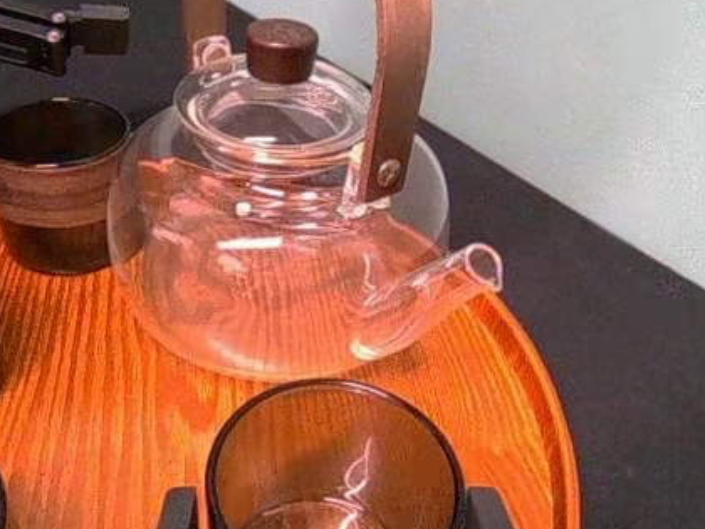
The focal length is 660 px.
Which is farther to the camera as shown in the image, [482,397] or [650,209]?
[650,209]

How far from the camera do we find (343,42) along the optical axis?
54.3 centimetres

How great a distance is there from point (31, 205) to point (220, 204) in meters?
0.100

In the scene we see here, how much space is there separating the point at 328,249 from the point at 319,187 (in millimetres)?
22

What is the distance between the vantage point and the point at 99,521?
209 millimetres

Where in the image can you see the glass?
(333,460)

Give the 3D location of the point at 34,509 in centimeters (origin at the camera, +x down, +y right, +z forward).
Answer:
(8.2, -10.7, 20.9)

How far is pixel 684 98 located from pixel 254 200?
0.766ft

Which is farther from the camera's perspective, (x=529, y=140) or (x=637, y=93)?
(x=529, y=140)

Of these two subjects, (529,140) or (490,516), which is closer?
(490,516)

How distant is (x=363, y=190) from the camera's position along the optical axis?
0.218m

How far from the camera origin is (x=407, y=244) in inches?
9.40

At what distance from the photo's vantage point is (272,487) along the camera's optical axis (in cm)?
19.9

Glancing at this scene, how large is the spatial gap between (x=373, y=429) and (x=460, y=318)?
0.130 meters

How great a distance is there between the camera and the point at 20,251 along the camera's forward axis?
29.8cm

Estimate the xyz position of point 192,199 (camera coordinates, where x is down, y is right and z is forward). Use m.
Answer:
(-0.024, -0.059, 0.240)

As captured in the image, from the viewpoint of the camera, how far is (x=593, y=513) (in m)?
0.239

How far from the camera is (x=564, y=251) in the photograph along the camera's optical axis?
37.3 centimetres
